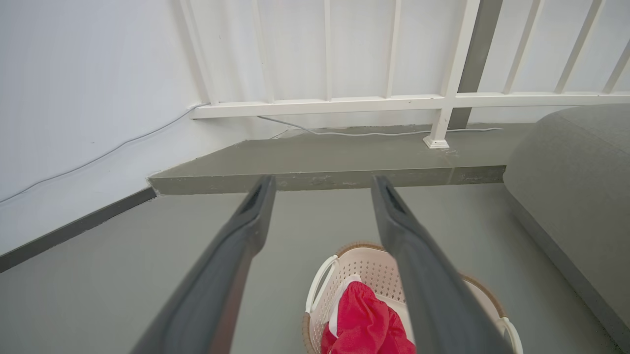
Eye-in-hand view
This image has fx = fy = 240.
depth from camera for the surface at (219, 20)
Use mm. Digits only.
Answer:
746
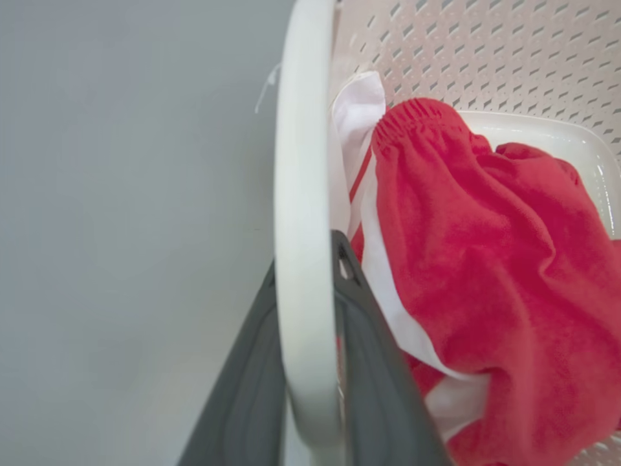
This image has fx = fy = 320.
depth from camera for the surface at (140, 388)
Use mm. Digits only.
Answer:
199
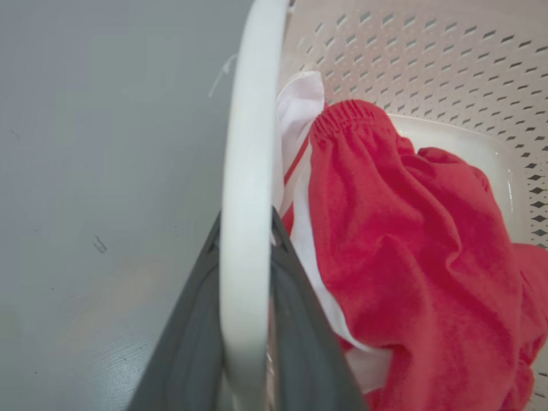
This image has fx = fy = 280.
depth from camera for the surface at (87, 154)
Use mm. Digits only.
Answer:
319
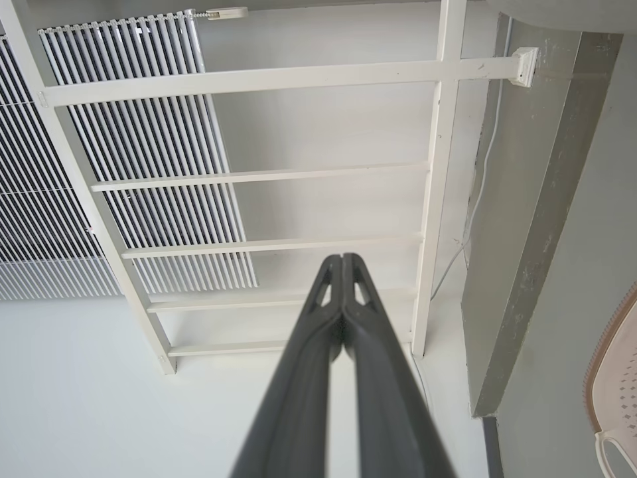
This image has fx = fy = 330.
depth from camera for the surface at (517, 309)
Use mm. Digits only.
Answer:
792
